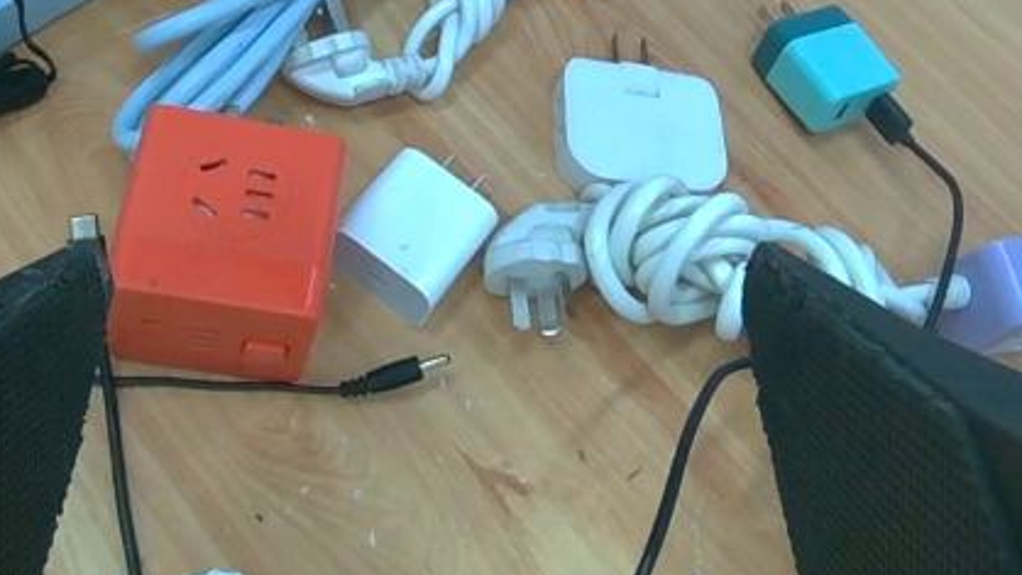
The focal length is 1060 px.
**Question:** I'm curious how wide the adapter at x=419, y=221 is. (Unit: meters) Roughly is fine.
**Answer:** 0.04 meters

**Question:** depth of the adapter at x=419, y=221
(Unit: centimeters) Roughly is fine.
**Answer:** 35 centimeters

